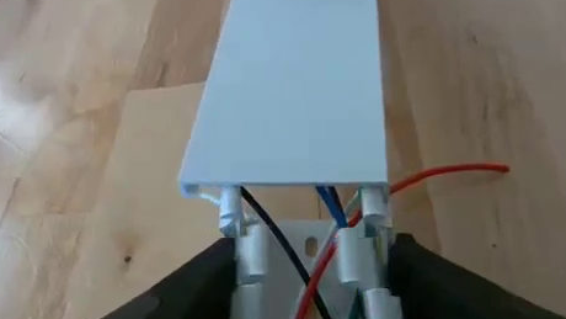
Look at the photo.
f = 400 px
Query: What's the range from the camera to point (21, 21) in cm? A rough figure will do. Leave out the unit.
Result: 25
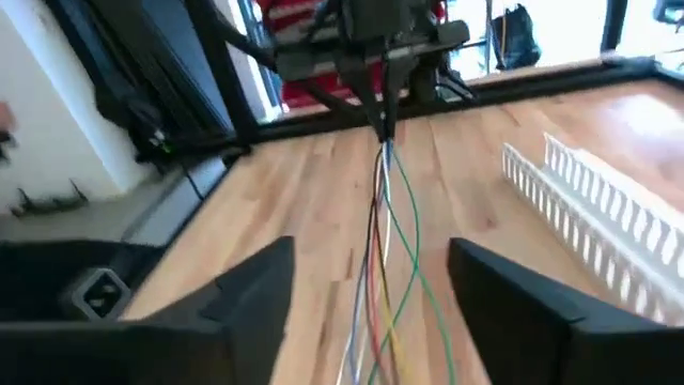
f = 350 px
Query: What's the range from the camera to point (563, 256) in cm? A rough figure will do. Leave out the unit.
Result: 31
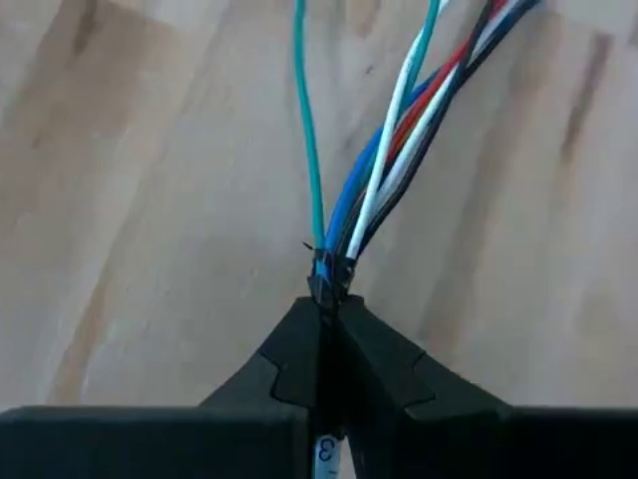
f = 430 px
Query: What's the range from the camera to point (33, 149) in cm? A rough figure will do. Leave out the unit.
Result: 12
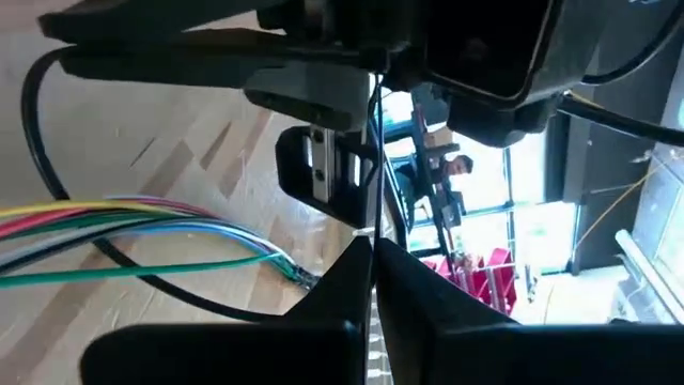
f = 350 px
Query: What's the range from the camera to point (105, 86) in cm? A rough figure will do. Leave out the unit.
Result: 14
